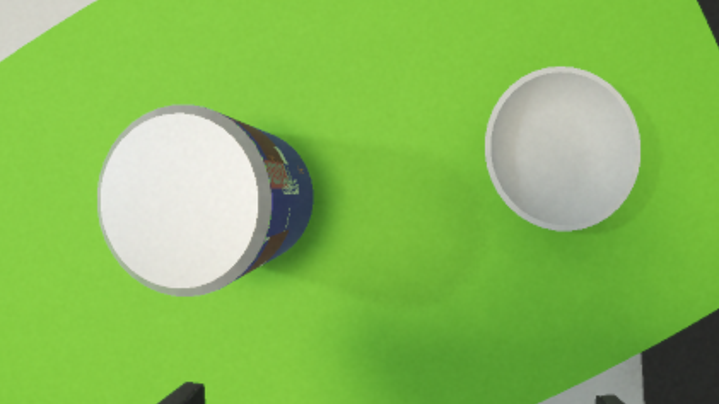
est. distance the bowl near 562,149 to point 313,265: 15.3 cm
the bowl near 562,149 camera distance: 29.7 cm
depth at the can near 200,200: 20.4 cm
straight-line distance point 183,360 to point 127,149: 16.4 cm
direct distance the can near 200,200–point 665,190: 25.6 cm
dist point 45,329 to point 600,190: 35.4 cm
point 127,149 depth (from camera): 20.5 cm
